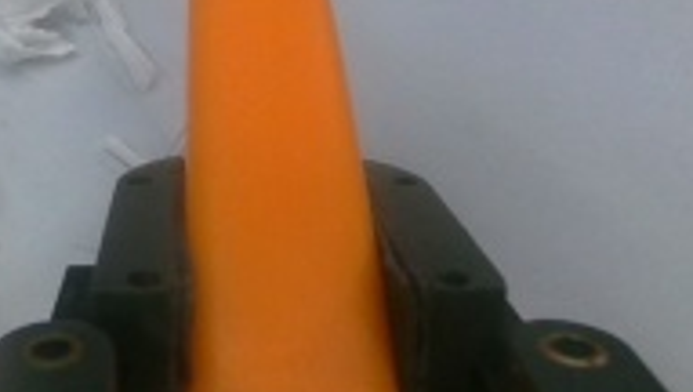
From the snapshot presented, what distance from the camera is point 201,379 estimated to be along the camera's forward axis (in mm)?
78

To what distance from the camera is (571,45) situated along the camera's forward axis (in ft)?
0.718

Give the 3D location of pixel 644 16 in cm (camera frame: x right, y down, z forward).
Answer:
(7.8, -4.9, 22.9)

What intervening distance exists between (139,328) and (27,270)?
0.098 m

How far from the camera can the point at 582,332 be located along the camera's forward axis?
7.7 centimetres

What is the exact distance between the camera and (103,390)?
62mm

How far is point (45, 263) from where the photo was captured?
161mm

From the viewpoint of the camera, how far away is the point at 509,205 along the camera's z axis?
0.187m

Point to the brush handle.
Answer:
(277, 107)

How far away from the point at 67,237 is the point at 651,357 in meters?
0.122

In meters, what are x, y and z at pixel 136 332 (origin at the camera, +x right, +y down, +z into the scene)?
(-0.020, 0.013, 0.074)

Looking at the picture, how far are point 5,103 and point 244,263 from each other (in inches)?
5.11

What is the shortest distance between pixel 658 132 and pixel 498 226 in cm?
5.1

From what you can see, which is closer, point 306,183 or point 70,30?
point 306,183

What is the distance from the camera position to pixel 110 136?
18.2cm

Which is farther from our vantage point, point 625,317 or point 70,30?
point 70,30

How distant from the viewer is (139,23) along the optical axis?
0.205 metres

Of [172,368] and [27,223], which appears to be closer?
[172,368]
